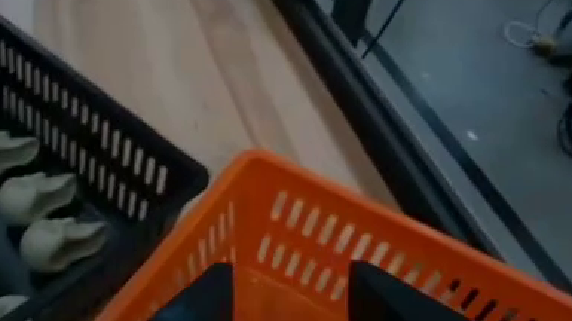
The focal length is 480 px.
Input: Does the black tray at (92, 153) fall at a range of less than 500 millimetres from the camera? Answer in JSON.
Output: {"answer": true}
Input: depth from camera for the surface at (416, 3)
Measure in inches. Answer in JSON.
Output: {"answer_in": 104.4}
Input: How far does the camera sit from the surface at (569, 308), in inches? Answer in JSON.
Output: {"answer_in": 6.5}
